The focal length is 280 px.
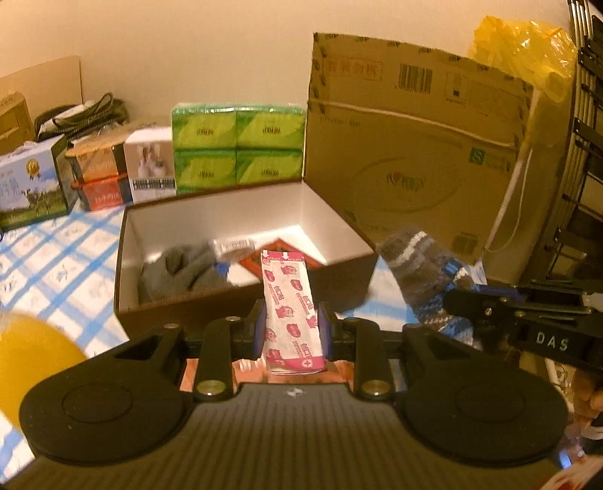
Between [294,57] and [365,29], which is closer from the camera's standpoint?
[365,29]

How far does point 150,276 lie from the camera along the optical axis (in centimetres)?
39.4

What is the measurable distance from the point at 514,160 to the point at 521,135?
0.164 ft

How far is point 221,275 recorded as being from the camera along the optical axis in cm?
46.1

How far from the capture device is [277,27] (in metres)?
0.844

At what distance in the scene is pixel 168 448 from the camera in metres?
0.039

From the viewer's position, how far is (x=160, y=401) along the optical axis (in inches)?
2.01

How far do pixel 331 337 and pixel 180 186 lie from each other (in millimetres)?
536

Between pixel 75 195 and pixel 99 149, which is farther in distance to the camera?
pixel 75 195

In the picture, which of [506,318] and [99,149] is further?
[99,149]

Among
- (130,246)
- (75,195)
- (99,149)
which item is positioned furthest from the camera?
(75,195)

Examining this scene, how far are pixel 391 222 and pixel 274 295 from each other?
0.435 m

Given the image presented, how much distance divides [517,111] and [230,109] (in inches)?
20.71

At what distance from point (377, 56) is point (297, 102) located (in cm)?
66.5

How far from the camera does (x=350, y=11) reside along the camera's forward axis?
0.731 m

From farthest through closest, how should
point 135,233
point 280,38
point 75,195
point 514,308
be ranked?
point 280,38
point 75,195
point 135,233
point 514,308

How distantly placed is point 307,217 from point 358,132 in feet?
0.648

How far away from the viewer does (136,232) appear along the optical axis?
0.454 metres

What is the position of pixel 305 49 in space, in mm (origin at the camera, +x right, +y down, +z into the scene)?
(40, -697, 870)

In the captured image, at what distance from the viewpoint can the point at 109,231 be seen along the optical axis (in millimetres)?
547

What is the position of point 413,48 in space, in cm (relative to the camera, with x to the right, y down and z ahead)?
(19.2, -30.5, 34.5)

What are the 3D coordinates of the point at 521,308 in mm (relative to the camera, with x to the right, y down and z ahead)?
(138, 42, 125)

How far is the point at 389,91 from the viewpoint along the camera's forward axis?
0.400m
